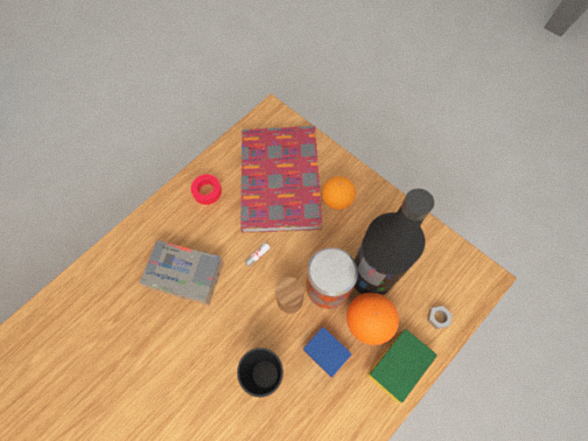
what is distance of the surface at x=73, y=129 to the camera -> 1609 mm
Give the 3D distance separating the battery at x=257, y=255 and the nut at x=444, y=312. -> 322 mm
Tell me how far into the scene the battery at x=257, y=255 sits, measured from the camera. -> 709 mm
